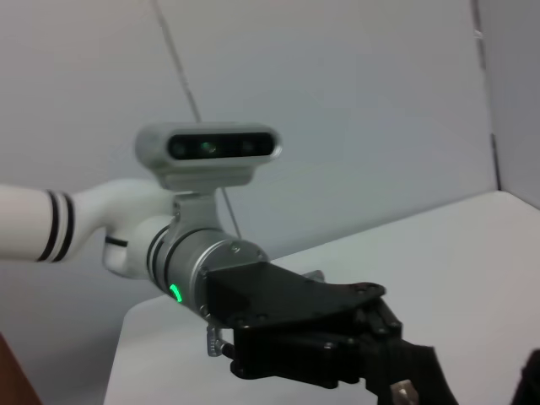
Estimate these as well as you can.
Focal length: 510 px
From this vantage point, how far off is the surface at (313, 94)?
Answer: Approximately 704 mm.
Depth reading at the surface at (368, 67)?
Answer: Approximately 701 mm.
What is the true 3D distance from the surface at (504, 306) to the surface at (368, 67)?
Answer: Approximately 355 mm.
